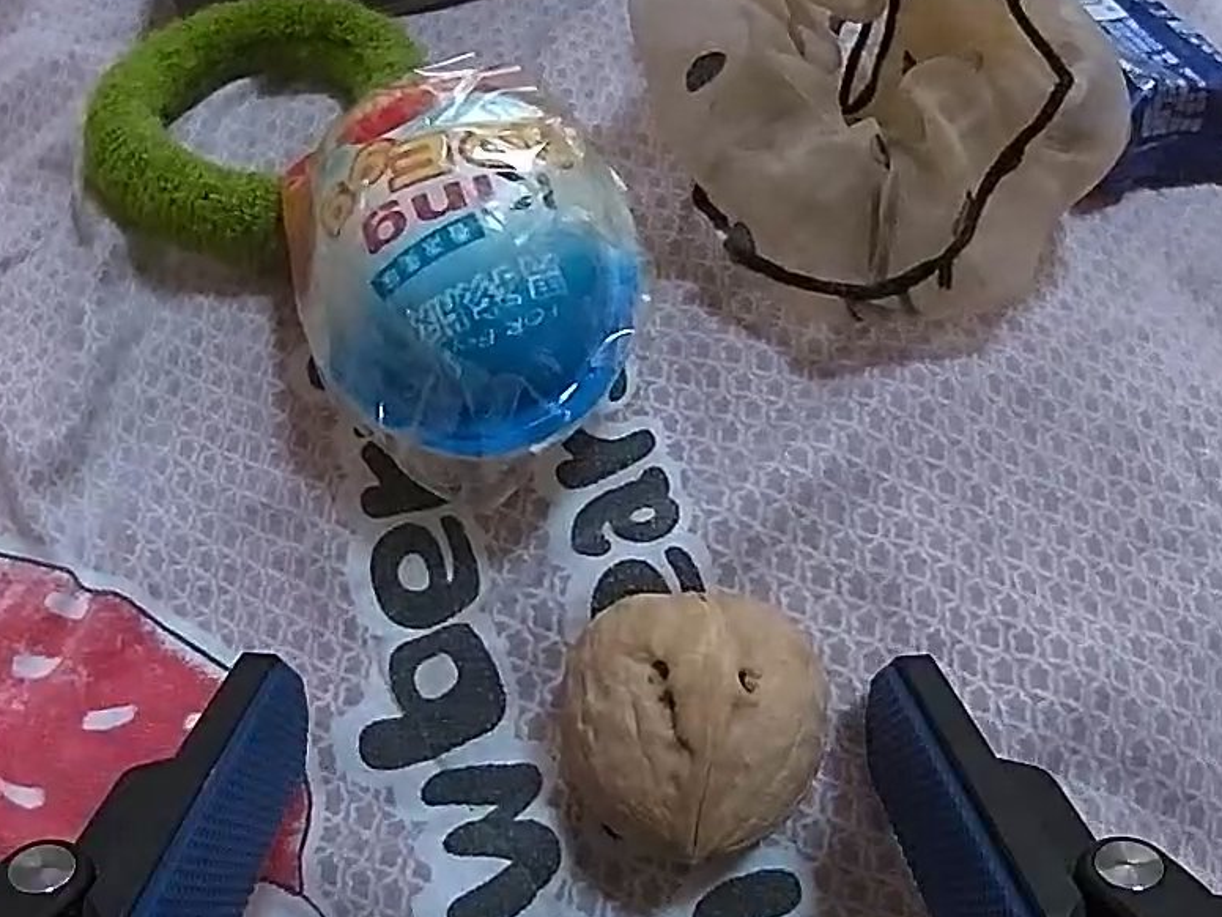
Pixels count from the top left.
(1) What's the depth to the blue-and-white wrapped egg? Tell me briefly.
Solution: Estimated at 4.9 inches.
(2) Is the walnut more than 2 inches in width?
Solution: No
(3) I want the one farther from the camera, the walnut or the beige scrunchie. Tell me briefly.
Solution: It would be the beige scrunchie.
